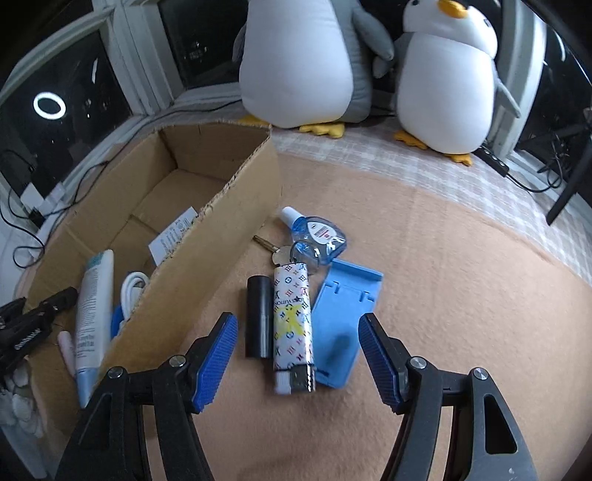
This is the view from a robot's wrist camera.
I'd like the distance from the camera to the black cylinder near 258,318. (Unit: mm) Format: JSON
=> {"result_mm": 131}
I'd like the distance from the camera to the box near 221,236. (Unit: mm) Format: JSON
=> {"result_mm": 129}
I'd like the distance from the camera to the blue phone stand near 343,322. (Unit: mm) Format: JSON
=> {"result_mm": 134}
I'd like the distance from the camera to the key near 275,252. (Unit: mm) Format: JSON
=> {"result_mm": 166}
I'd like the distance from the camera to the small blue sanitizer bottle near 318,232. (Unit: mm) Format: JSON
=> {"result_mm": 153}
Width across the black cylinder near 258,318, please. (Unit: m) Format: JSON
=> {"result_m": 0.017}
